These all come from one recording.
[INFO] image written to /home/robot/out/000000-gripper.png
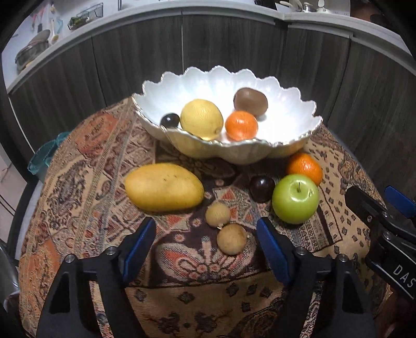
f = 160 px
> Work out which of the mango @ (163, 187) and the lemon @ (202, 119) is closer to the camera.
the mango
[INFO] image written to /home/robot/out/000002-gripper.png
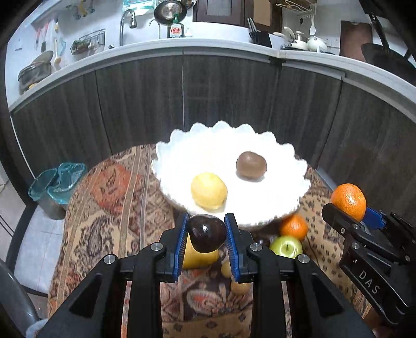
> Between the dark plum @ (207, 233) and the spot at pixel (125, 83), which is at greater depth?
the spot at pixel (125, 83)
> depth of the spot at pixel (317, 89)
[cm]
38.8 cm
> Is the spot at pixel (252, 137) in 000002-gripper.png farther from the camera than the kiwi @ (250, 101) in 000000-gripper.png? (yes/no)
yes
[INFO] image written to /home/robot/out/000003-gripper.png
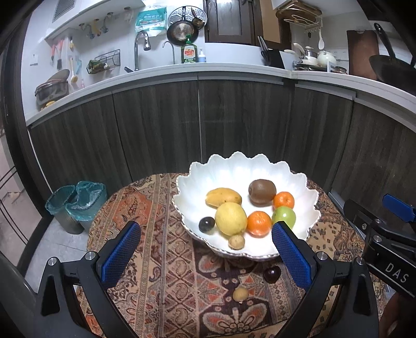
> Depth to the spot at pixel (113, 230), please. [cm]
27.9 cm
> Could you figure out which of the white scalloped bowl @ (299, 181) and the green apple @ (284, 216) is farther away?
the white scalloped bowl
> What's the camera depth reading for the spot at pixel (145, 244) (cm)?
26.1 cm
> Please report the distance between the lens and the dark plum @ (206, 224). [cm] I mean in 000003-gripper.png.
25.9 cm
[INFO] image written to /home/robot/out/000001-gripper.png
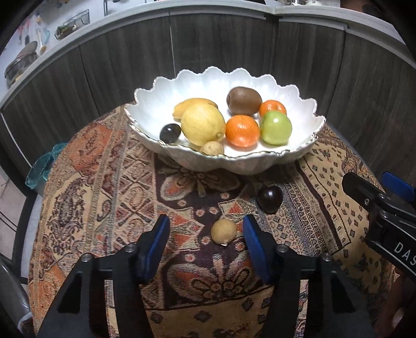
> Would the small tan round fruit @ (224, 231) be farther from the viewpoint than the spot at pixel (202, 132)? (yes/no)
no
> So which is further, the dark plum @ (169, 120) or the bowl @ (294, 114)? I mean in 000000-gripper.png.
the bowl
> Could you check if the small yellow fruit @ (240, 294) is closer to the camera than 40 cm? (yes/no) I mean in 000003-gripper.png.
yes
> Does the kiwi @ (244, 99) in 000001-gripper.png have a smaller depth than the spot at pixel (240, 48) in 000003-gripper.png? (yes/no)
yes
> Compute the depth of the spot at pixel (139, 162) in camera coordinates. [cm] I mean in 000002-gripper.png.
36.0 cm
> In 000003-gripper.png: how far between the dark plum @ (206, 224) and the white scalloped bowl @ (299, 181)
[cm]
22.6 cm
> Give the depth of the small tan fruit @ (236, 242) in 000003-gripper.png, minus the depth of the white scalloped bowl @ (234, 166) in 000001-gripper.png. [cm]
9.9 cm
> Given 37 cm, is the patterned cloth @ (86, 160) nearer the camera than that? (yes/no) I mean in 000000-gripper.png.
yes
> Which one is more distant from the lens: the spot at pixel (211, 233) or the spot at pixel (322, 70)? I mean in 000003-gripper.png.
the spot at pixel (322, 70)
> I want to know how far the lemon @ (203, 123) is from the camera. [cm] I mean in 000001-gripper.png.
17.1 cm
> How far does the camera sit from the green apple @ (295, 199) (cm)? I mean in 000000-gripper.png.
12.3 cm
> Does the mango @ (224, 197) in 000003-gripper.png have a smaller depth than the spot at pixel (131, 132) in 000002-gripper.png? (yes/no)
yes
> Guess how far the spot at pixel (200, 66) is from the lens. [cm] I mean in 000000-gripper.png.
56.8 cm
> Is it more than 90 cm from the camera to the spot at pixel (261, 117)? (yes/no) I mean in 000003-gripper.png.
no
